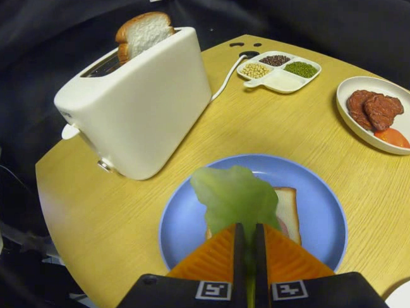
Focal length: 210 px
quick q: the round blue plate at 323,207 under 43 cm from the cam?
Yes.
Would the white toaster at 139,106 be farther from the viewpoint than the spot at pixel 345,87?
No.
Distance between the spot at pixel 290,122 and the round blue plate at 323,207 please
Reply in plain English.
The spot at pixel 290,122 and the round blue plate at 323,207 sit about 170 mm from each other.
